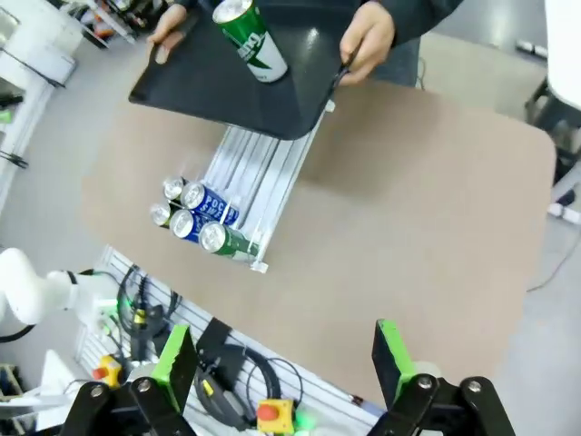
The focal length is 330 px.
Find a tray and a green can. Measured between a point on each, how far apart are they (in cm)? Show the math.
Tray: at (204, 82), depth ~ 51.3 cm
Green can: at (221, 240), depth ~ 52.6 cm
Offset across the image ~ 26.9 cm
Depth offset = 52.6 - 51.3 = 1.3 cm
Straight-line distance = sqrt(offset across the image**2 + depth offset**2) = sqrt(26.9**2 + 1.3**2) = 26.9 cm
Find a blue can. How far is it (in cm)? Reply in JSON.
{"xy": [186, 222], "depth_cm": 55.7}
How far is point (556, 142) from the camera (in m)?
1.232
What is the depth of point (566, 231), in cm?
114.1
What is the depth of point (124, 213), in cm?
82.3
